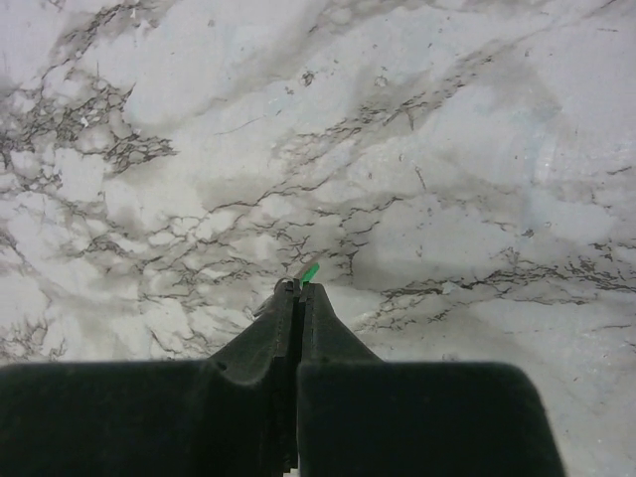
In three-dimensional space, how far apart are the marble table seen at (447, 149) and the mint green key seen at (310, 269)?
A: 6.8 centimeters
B: 9.7 centimeters
Answer:
B
In three-dimensional space, how far apart are the point at (225, 360) and the point at (321, 188)?
A: 15.1 centimeters
B: 10.4 centimeters
Answer:
A
In three-dimensional space, how far apart are the point at (238, 67) and the point at (67, 109)?
A: 15.9 centimeters
B: 9.4 centimeters
C: 5.6 centimeters
Answer:
A
In three-dimensional space, how far apart are the point at (51, 277) and the point at (20, 37)?
A: 33.7 centimeters
B: 58.4 centimeters
C: 19.4 centimeters
D: 101.4 centimeters
Answer:
C
Compute the depth of the point at (238, 67) in camera coordinates.
A: 15.3 centimeters
B: 22.9 centimeters
Answer:
B
Tell me how far into the scene the mint green key seen at (310, 269) sits, measured from the camera.
A: 7.5 centimeters
B: 22.2 centimeters
C: 12.9 centimeters
Answer:
B
the depth at the marble table seen at (447, 149)?
A: 18.8 centimeters
B: 11.7 centimeters
C: 30.3 centimeters
D: 7.3 centimeters
Answer:
A
